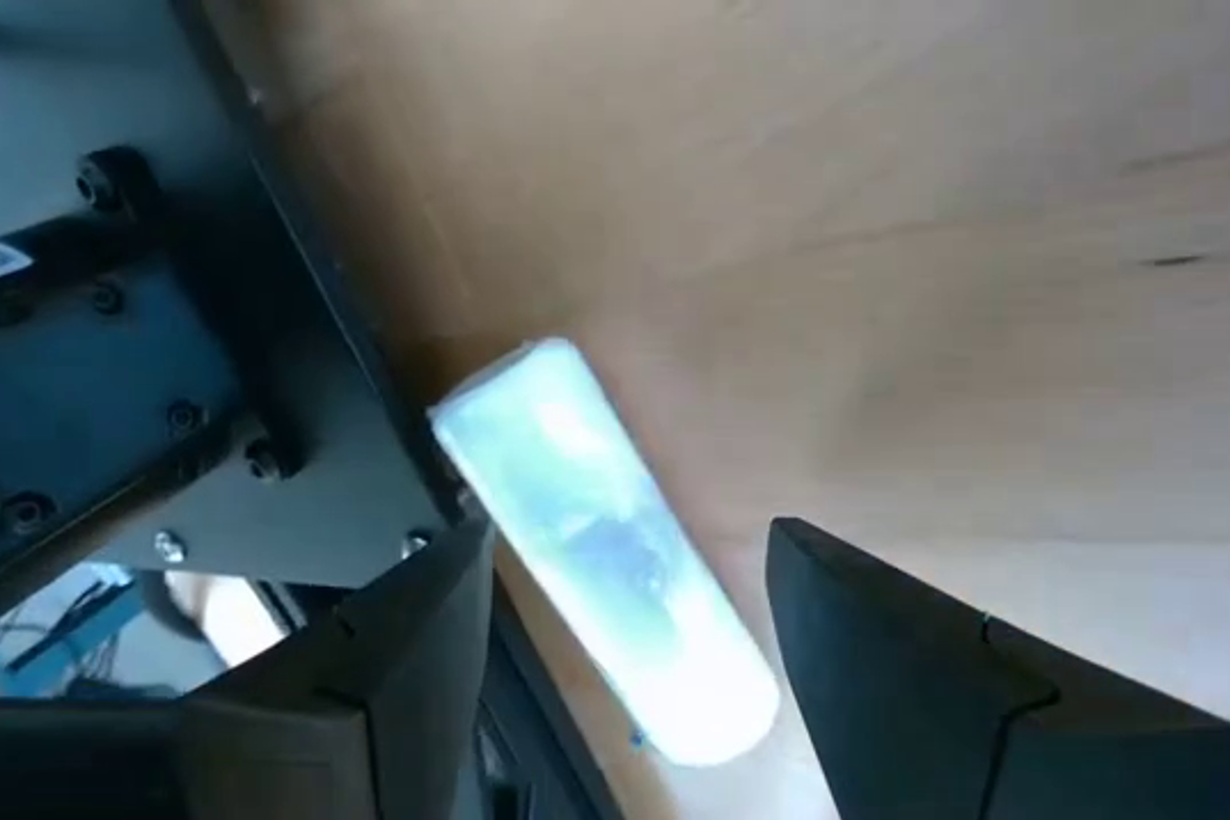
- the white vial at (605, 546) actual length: 7.8 cm
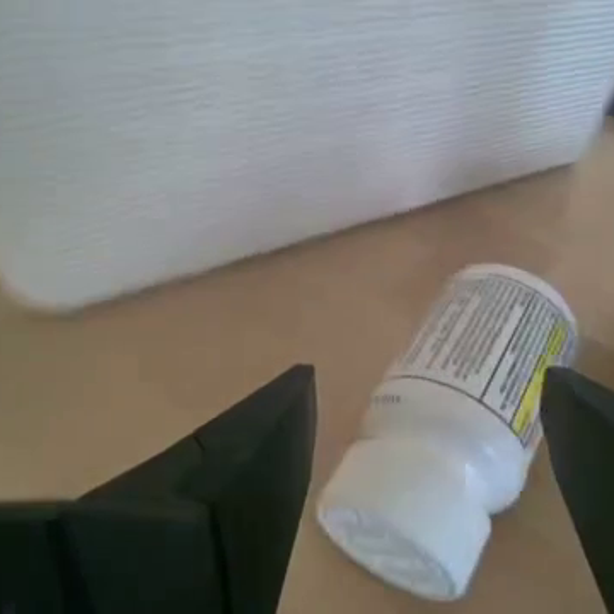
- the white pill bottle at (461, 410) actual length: 9.9 cm
